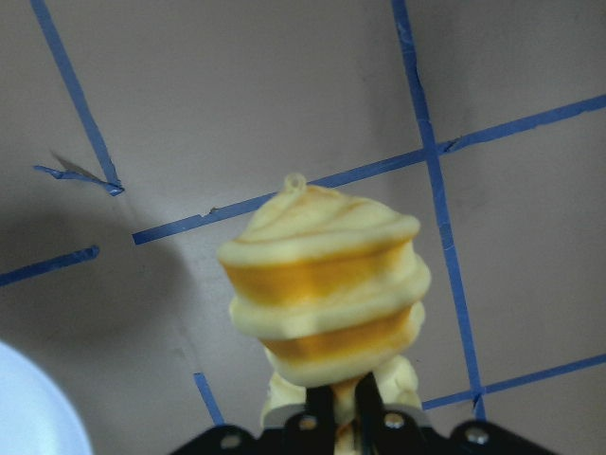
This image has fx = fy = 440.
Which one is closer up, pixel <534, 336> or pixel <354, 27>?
pixel <354, 27>
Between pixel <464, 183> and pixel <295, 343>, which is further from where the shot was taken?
pixel <464, 183>
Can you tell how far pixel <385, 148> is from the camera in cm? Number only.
34.6
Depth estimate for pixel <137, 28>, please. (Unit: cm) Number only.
31.3
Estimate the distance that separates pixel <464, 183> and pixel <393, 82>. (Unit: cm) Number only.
10.0
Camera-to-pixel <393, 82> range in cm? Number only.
33.1
